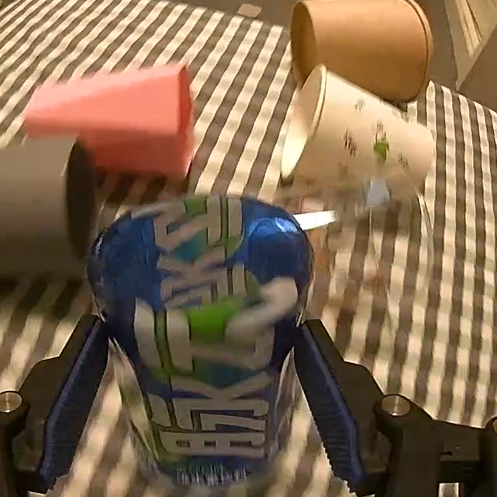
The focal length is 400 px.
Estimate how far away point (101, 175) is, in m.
0.251
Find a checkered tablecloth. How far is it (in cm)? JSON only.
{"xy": [462, 306], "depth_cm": 21.4}
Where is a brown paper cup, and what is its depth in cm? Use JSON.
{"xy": [365, 43], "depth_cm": 23.7}
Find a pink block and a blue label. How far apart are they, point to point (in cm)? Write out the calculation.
Pink block: at (125, 117), depth ≈ 20.5 cm
Blue label: at (206, 325), depth ≈ 9.3 cm
Gap across the image ≈ 9.0 cm
Depth gap = 20.5 - 9.3 = 11.2 cm
Straight-line distance = √(gap across the image² + depth gap²) = √(9.0² + 11.2²) = 14.4 cm
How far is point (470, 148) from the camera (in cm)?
27.8
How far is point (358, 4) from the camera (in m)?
0.236
